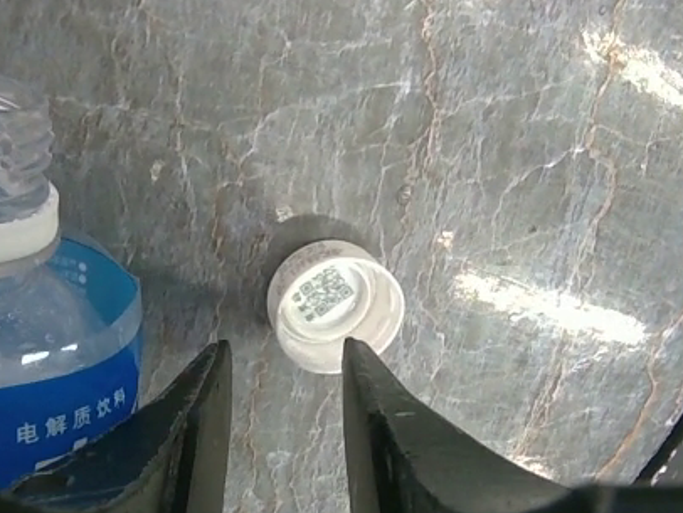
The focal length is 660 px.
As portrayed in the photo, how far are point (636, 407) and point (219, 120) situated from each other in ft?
0.56

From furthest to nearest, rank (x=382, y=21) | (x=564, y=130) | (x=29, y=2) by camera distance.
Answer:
(x=564, y=130), (x=382, y=21), (x=29, y=2)

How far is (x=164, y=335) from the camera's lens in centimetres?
15.2

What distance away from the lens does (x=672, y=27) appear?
0.17 m

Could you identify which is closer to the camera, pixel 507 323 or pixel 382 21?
pixel 382 21

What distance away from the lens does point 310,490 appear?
188 millimetres

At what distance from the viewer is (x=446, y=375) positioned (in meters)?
0.19

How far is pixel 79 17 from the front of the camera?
0.391 feet

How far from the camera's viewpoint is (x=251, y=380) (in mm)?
165

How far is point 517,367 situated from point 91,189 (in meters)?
0.13

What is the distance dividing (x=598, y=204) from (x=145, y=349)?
4.85 inches

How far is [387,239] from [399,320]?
0.068ft

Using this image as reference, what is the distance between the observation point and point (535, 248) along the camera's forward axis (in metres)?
0.18

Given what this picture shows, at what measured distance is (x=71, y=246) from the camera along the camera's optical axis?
11.4 cm

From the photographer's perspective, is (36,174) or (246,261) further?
(246,261)

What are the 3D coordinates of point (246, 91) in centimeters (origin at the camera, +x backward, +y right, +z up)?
(-13.6, -2.0, 3.4)

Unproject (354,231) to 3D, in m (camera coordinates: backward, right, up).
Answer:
(-0.159, 0.003, 0.006)
